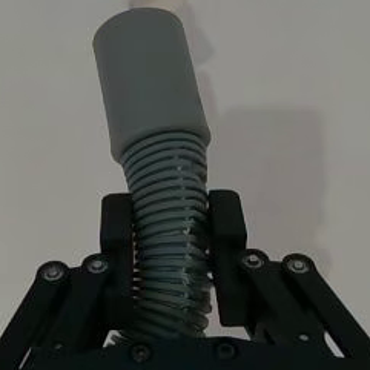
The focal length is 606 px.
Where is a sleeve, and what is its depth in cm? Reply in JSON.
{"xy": [146, 81], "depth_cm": 17.2}
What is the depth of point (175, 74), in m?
0.174
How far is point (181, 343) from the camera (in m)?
0.118
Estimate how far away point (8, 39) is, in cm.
31.2
